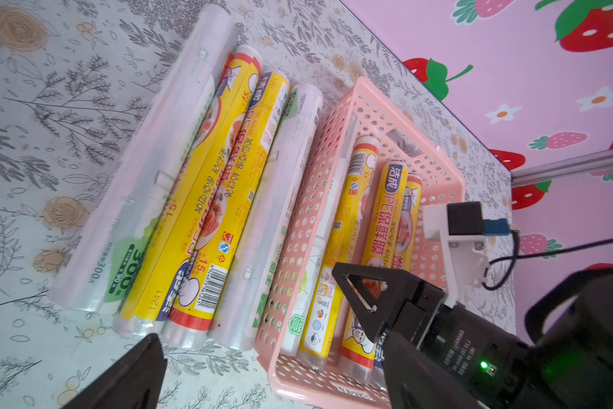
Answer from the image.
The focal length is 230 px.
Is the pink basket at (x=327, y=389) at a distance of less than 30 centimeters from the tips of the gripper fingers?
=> Yes.
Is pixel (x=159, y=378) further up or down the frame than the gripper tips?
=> Down.
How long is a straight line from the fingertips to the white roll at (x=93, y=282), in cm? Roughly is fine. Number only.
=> 15
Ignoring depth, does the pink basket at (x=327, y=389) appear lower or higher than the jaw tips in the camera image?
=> Lower.
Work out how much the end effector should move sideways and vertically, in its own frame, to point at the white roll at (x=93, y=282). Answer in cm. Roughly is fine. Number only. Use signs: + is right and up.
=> (-13, -3)
